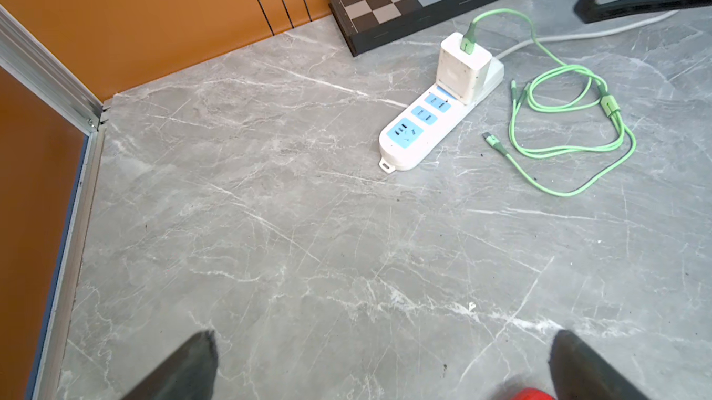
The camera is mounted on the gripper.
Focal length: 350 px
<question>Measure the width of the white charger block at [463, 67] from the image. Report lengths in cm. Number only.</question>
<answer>5.8</answer>
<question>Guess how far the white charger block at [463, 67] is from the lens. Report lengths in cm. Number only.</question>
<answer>38.6</answer>
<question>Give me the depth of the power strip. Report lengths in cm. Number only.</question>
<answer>40.8</answer>
